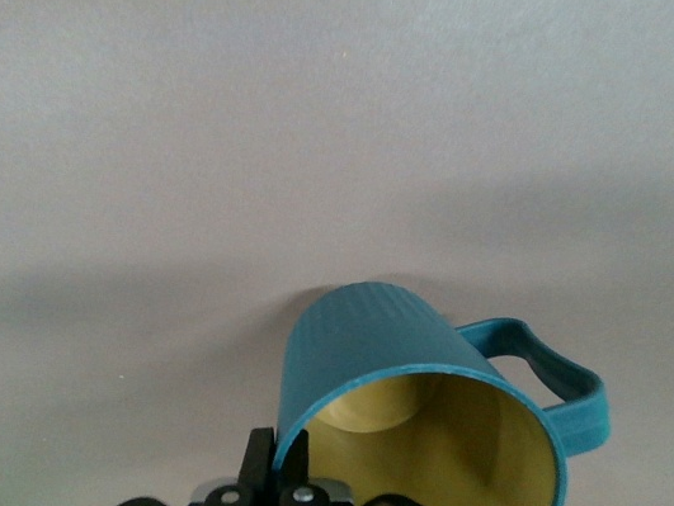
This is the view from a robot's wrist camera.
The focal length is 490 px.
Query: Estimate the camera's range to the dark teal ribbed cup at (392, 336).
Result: 5.9 inches.
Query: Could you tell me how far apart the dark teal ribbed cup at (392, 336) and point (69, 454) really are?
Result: 9.2 inches.
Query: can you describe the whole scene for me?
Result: a teal mug with a yellow interior sits near the bottom of the view, with its open end facing the camera and its handle off to the right. black gripper parts with screws poke in at the bottom edge, right by the rim. the rest is a plain greyish surface with some soft shadows.
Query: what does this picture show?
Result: a blue-green mug with a yellow inside on a plain greyish surface, with part of a black gripper at its rim.
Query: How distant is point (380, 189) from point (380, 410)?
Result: 4.1 inches.
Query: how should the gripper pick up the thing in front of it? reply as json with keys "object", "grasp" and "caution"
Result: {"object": "teal mug with a yellow inside", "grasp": "pinch the rim with one finger inside and one outside, or grab the handle", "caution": "grip gently and keep it steady so it doesn't roll or slip"}
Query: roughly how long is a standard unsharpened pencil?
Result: about 19 cm
